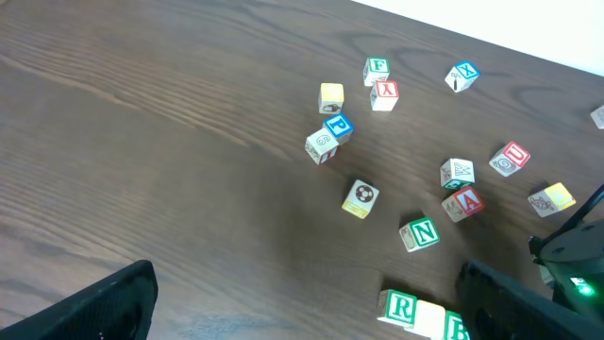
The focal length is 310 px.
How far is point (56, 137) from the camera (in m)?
0.387
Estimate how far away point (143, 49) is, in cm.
46.2
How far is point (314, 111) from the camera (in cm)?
43.8
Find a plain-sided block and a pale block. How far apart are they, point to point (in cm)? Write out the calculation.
Plain-sided block: pixel (361, 197), depth ≈ 35.4 cm
Pale block: pixel (322, 143), depth ≈ 38.1 cm
Difference in the image plane ≈ 7.9 cm
Depth difference = 38.1 - 35.4 = 2.7 cm
Total distance = √(difference in the image plane² + depth difference²) = √(7.9² + 2.7²) = 8.3 cm
